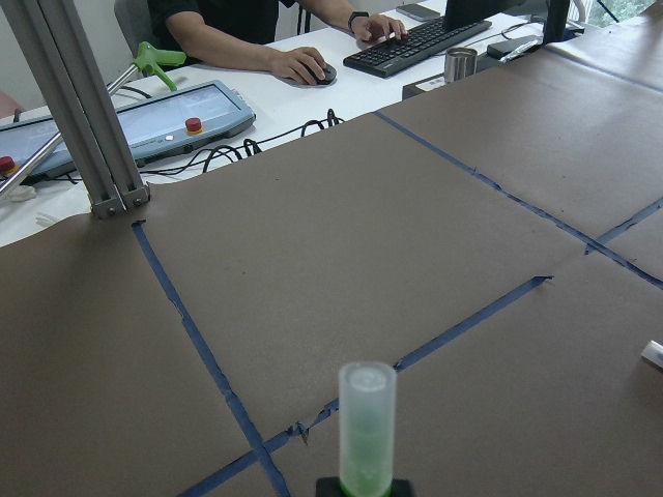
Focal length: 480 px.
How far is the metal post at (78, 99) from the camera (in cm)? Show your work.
True span ≈ 6.0 cm
Opposite edges: (50, 112), (105, 87)
Apparent span = √((105 − 50)² + (112 − 87)²) = 60 px
Depth = focal length × true span / apparent span = 480 × 6.0 / 60 = 48.0 cm
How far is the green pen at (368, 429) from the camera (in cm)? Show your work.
True span ≈ 1.6 cm
Opposite edges: (339, 429), (394, 429)
Apparent span = 394 − 339 = 55 px
Depth = focal length × true span / apparent span = 480 × 1.6 / 55 = 14.0 cm
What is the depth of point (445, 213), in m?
0.567
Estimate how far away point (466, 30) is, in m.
1.237
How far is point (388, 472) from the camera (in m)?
0.139
